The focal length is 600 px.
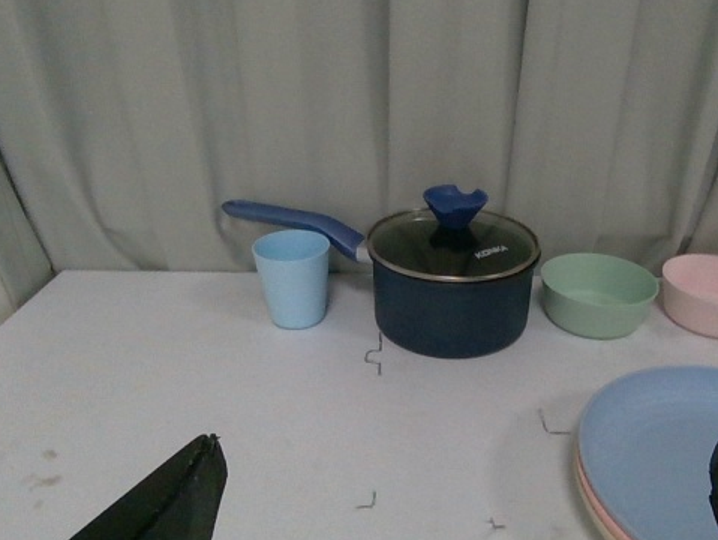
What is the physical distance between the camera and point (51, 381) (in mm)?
560

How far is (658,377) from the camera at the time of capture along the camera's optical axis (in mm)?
460

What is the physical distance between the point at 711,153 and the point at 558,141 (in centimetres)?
16.5

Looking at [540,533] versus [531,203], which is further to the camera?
[531,203]

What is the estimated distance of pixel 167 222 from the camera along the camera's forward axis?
27.29 inches

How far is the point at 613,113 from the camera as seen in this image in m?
0.588

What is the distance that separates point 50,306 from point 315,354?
0.317 metres

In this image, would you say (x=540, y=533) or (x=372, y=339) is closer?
(x=540, y=533)

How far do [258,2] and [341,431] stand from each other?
1.274 ft

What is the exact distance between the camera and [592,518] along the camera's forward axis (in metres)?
0.366

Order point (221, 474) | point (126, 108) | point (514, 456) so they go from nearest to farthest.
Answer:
point (221, 474), point (514, 456), point (126, 108)

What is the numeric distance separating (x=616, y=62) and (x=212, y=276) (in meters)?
0.497

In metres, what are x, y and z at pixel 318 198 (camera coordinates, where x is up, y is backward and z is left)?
(0.076, -0.663, 0.043)

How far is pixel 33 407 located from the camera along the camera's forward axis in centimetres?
52.9

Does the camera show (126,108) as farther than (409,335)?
Yes

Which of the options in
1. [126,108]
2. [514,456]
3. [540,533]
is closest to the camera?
[540,533]

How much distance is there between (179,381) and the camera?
551 mm

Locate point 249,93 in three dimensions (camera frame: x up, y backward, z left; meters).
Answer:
(0.171, -0.605, 0.106)

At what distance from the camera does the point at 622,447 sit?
0.426 m

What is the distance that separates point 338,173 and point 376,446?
30.5cm

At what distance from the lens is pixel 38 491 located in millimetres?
440

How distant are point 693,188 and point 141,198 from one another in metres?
0.597

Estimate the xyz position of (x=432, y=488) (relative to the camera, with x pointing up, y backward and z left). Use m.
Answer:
(-0.157, -0.419, -0.053)
